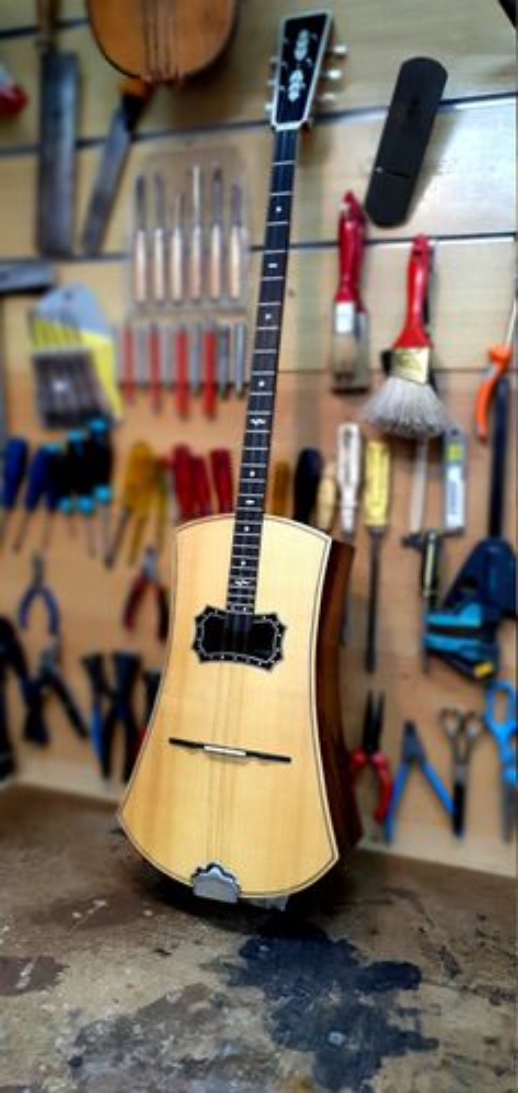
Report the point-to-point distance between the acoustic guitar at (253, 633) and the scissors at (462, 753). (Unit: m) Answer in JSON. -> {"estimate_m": 0.38}
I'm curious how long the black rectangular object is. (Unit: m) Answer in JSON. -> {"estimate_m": 0.20}
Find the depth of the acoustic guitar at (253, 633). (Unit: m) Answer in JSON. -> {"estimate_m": 1.36}
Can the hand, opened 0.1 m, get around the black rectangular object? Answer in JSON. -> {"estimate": true}
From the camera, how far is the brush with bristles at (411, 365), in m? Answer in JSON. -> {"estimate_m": 1.48}
